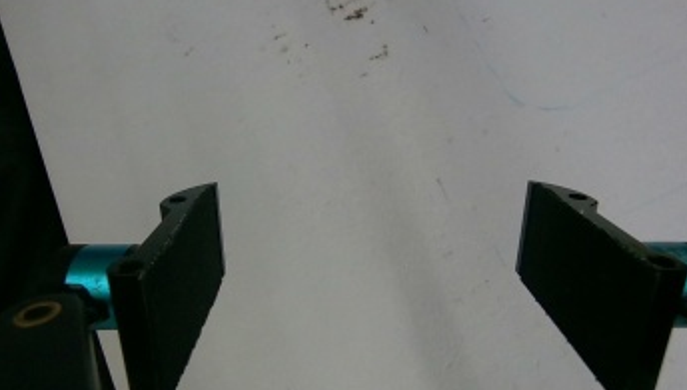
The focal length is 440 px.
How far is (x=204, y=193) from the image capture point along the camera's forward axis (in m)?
0.093

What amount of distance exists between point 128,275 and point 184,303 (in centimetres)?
1.8

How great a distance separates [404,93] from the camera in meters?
0.283

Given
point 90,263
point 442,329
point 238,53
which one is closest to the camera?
point 90,263

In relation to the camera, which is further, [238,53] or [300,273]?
[238,53]

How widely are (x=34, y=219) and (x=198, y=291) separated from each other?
0.270 meters

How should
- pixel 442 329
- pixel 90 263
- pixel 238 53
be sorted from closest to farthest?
pixel 90 263 → pixel 442 329 → pixel 238 53

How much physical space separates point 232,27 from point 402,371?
9.84 inches

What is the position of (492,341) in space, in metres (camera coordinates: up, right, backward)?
(-0.085, 0.087, -0.260)

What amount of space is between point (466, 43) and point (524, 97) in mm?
51

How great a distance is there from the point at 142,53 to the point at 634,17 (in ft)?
1.080

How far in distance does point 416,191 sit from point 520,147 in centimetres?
7.1

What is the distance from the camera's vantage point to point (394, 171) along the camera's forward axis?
27.7 centimetres

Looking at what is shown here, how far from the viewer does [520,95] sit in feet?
0.918

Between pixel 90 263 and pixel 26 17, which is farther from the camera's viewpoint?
pixel 26 17

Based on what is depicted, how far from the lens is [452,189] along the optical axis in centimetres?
27.4

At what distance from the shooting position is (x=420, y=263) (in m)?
0.268

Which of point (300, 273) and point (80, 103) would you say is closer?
point (300, 273)

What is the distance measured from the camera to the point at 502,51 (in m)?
0.284

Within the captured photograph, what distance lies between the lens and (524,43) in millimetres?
284

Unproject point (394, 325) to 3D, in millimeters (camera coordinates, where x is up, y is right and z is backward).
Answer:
(-78, 30, -264)

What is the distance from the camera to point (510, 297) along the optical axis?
26.3 centimetres

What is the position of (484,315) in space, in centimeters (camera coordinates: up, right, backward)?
(-7.1, 8.3, -26.2)
